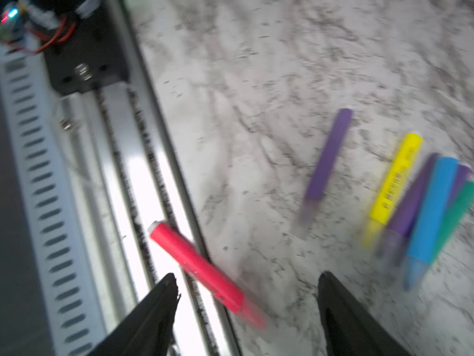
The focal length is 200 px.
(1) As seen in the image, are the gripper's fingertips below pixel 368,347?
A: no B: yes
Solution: A
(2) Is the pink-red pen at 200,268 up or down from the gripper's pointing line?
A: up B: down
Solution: B
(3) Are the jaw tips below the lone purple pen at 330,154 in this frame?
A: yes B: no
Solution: A
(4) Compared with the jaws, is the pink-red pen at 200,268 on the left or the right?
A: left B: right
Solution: A
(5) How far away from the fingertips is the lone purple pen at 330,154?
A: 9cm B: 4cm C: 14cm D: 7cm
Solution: C
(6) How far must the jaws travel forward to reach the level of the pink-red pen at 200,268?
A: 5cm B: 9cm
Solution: A
